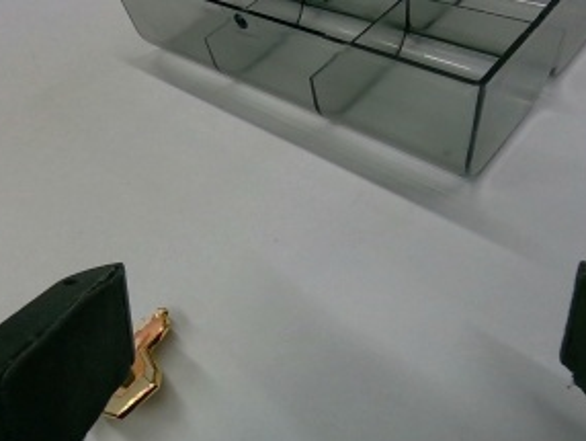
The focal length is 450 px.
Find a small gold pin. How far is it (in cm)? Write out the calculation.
Pixel: (140, 384)
Endpoints: (124, 418), (166, 311)
Apparent span = √((166 - 124)² + (418 - 311)²) = 115 px
True span ≈ 3.3 cm
Depth = focal length · true span / apparent span = 450 · 3.3 / 115 = 12.9 cm
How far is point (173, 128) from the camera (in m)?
0.20
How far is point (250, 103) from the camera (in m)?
0.20
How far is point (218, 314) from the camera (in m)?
0.14
